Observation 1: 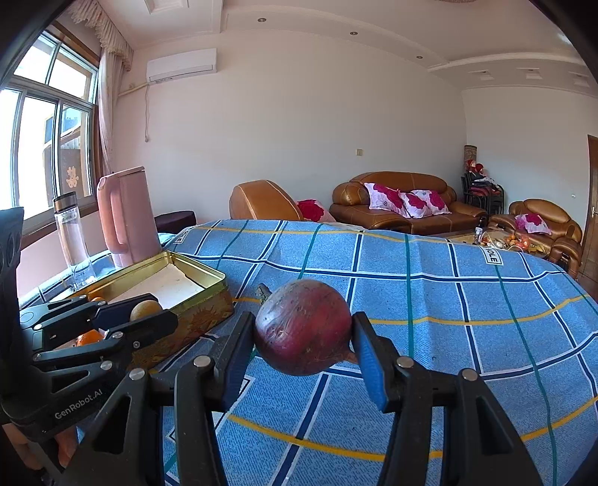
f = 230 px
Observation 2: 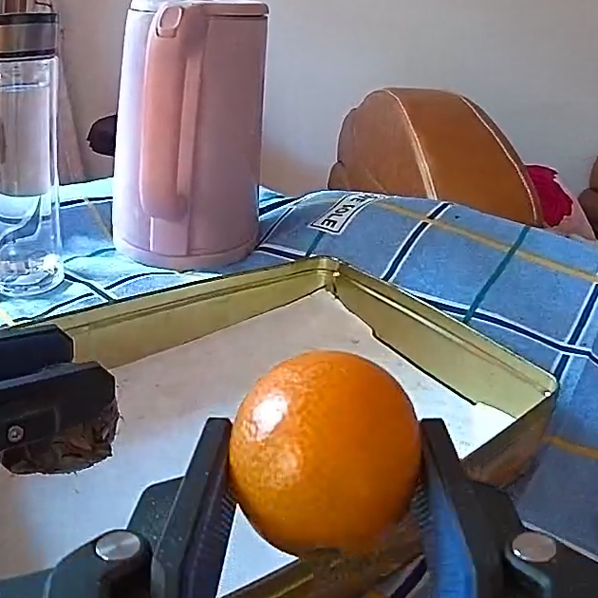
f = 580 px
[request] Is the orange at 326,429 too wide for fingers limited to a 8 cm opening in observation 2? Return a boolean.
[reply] false
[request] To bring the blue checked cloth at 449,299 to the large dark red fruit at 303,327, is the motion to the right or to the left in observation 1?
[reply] left
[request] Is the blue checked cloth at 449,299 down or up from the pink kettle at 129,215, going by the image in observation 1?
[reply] down
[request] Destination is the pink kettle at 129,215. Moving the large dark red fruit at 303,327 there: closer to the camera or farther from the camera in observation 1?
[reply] farther
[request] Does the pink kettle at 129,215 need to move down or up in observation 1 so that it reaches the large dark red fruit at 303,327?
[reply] down
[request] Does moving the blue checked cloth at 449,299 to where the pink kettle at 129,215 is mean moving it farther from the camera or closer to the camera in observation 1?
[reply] farther
